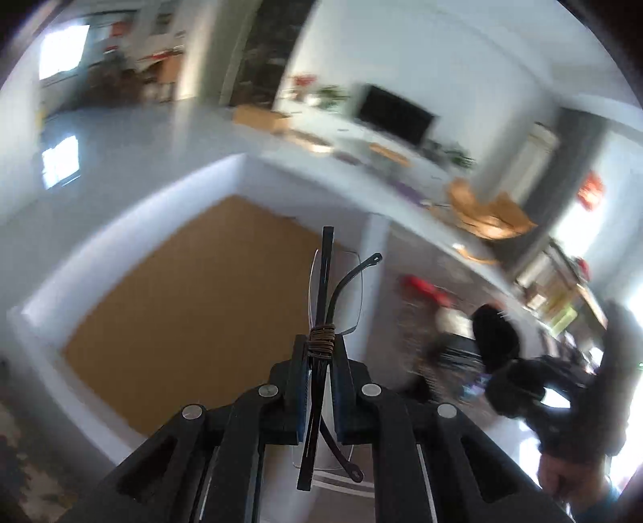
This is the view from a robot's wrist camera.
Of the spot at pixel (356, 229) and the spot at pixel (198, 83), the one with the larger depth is the spot at pixel (198, 83).
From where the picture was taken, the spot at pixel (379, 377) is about 0.332 metres away.
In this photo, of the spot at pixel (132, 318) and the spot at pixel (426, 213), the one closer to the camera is the spot at pixel (132, 318).
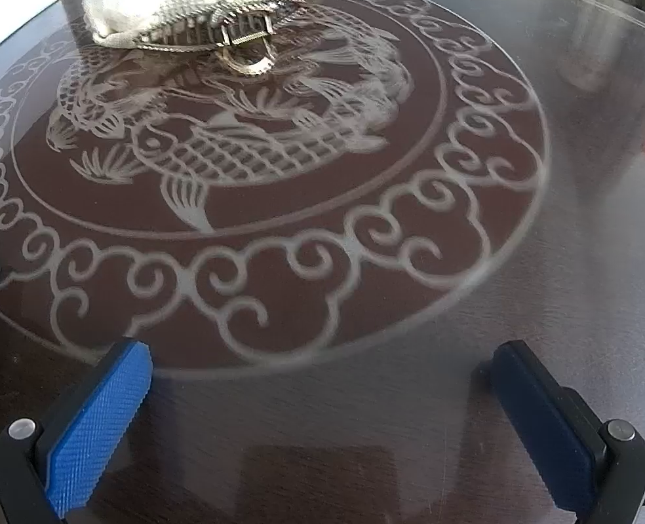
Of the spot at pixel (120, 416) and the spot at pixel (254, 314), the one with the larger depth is the spot at pixel (254, 314).
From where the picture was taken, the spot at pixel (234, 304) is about 0.128 metres away.
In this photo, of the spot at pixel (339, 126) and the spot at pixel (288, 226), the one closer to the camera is the spot at pixel (288, 226).
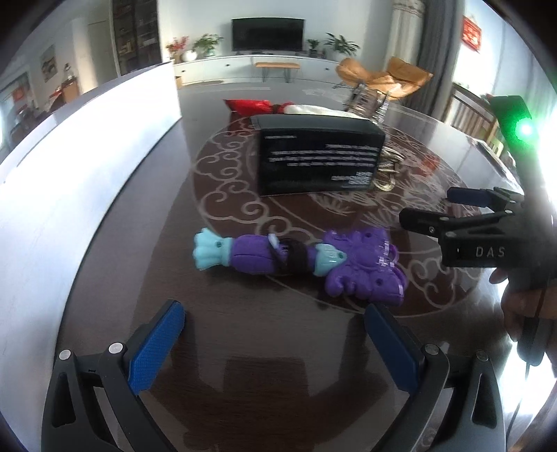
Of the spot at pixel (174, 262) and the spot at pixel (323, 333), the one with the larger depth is the spot at pixel (174, 262).
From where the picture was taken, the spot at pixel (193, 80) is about 2.269 metres away.
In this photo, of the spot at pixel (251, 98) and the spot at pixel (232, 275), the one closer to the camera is the spot at pixel (232, 275).
